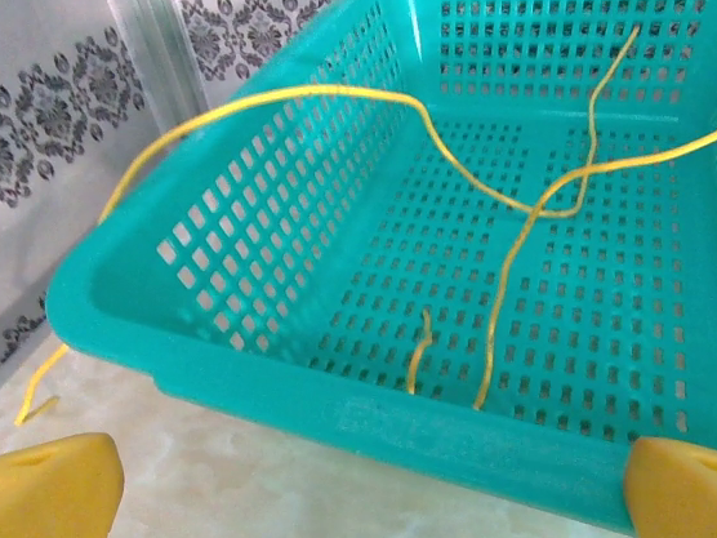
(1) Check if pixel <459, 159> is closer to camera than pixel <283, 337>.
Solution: No.
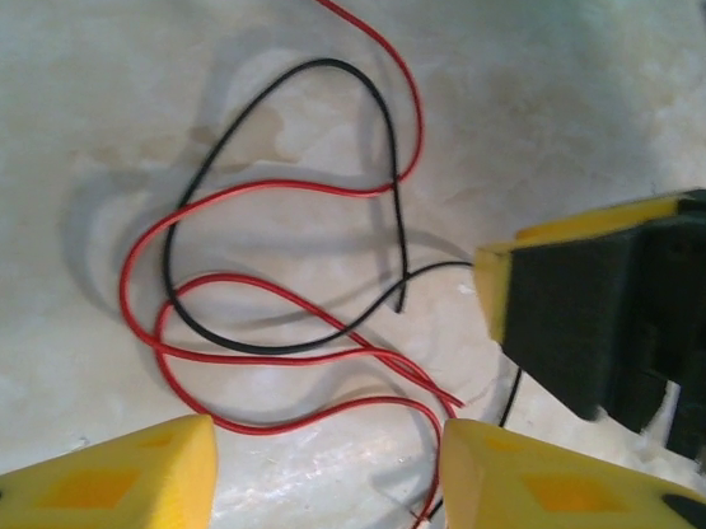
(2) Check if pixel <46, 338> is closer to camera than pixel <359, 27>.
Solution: Yes.
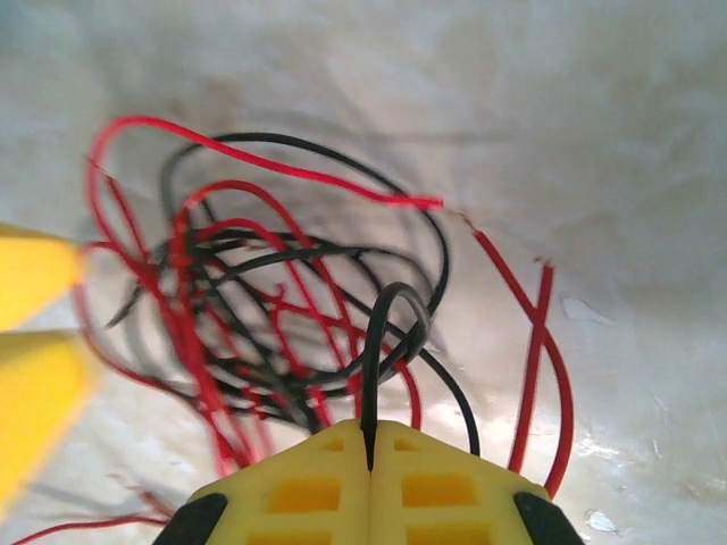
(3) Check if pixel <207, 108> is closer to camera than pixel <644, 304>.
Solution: No.
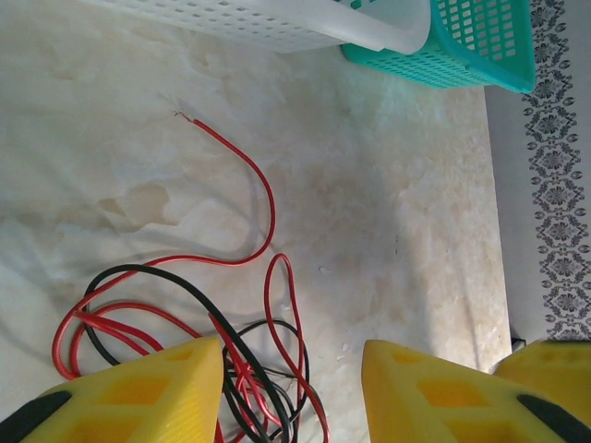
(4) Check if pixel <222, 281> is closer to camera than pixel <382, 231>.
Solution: Yes.
